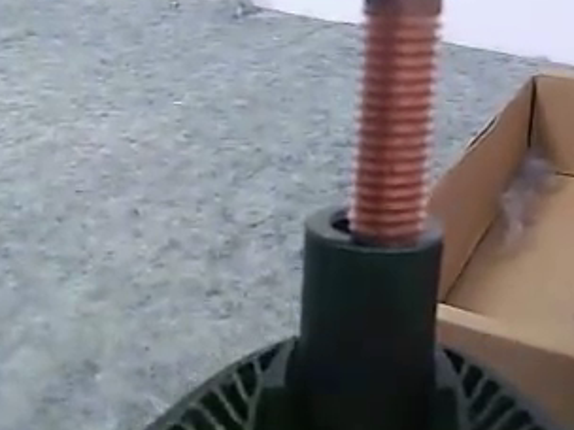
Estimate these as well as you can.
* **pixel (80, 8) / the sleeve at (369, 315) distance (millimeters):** 473
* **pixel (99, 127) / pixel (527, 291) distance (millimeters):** 211
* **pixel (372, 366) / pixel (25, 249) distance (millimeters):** 226
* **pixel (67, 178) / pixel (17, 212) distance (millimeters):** 27
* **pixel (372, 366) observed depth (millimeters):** 111
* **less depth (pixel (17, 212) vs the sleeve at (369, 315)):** sleeve at (369, 315)
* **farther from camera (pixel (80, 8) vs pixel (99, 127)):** pixel (80, 8)
